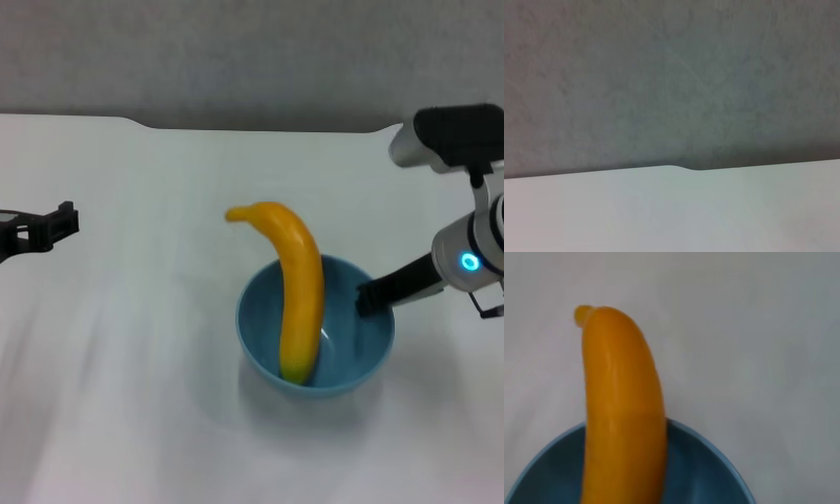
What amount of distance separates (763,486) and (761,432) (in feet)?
0.132

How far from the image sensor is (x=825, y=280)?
0.973 feet

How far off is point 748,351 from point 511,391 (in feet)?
0.743

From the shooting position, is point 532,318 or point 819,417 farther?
point 532,318

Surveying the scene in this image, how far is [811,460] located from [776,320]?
0.124m

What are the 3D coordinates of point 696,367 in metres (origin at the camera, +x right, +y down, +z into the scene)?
(0.019, -0.010, 0.284)

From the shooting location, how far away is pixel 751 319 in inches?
11.51

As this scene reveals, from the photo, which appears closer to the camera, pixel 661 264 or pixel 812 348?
pixel 812 348

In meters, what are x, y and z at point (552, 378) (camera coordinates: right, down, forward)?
(-0.117, 0.000, 0.307)

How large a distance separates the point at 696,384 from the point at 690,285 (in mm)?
109

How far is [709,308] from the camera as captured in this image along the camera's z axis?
30.5cm

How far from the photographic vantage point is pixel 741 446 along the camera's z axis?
249 millimetres

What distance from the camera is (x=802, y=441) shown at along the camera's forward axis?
24.5 cm

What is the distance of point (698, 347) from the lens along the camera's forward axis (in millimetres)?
291

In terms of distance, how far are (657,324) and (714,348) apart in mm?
63

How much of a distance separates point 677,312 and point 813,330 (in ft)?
0.407

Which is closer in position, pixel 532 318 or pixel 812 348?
pixel 812 348

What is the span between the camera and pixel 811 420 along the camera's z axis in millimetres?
251

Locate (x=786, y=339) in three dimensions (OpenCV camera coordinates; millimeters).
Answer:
(97, -34, 279)

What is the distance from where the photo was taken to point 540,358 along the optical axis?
0.319m

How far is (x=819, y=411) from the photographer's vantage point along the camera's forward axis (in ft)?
0.829
